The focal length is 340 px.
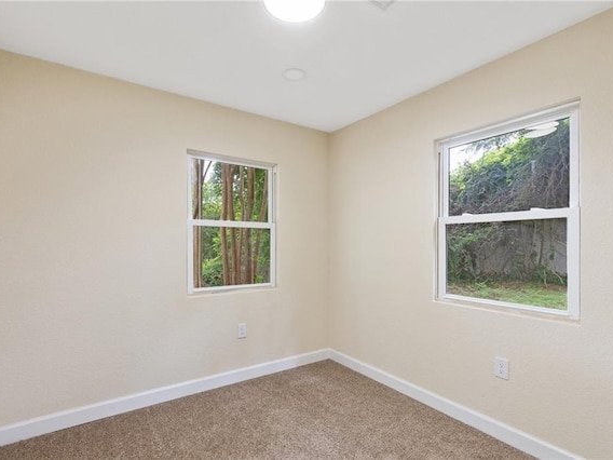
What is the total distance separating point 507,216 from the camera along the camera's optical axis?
219cm

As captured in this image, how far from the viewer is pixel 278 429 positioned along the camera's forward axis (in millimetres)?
2206

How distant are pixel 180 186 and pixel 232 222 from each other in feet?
1.85

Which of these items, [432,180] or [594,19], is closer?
[594,19]

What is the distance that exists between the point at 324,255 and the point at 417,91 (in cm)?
176

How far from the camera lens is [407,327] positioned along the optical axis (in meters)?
2.73

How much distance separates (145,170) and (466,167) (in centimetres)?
235

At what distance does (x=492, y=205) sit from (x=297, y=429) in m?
1.97

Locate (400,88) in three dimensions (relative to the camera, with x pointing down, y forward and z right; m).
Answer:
(-1.06, 2.55, 0.71)

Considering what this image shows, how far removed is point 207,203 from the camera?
2.90 meters

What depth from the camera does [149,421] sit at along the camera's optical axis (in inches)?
88.8

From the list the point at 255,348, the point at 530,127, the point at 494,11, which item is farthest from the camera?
the point at 255,348

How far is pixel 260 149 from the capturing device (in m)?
3.09

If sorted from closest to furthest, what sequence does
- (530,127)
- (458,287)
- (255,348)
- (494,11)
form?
(494,11), (530,127), (458,287), (255,348)

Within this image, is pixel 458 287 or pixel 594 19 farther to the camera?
pixel 458 287

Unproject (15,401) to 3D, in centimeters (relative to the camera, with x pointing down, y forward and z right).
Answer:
(104, 202, -177)

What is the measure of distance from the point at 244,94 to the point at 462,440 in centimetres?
282

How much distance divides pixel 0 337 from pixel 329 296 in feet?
8.54

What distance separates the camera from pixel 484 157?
2.37 meters

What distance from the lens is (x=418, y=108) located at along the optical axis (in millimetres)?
2669

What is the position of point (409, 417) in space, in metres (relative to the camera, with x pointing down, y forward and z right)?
(1.30, 2.36, 0.71)

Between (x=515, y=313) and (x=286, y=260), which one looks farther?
(x=286, y=260)

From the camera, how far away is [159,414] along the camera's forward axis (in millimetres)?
2356
